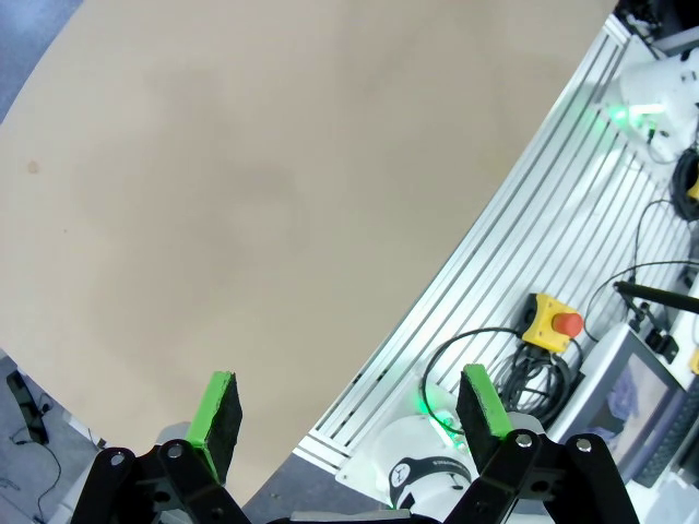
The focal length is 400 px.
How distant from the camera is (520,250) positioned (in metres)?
0.61

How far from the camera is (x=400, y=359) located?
619 mm

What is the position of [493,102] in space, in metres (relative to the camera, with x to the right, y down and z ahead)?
(0.177, -0.206, 0.437)

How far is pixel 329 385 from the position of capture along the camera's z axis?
464mm

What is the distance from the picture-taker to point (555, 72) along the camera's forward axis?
438 millimetres

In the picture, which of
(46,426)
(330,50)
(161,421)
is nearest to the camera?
(330,50)

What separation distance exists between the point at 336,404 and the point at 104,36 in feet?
2.12

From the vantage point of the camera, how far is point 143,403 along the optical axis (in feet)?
1.46

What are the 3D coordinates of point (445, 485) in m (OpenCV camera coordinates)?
(0.127, 0.285, 0.461)

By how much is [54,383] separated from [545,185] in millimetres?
821

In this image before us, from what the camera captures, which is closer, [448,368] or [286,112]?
[286,112]

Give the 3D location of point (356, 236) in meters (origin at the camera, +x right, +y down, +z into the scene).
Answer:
(0.008, -0.037, 0.444)

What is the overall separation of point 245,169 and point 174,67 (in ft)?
0.52

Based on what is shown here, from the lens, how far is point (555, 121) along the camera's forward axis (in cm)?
59.0

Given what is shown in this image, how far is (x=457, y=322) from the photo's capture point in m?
0.62

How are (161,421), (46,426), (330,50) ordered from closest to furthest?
1. (330,50)
2. (161,421)
3. (46,426)

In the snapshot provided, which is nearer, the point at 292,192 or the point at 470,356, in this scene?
the point at 292,192

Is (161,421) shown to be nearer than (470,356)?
Yes

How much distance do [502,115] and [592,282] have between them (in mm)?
391

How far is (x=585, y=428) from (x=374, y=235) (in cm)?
56.7

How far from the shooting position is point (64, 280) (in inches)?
16.26

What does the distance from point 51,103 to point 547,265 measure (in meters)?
0.80

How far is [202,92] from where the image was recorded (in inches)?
15.83
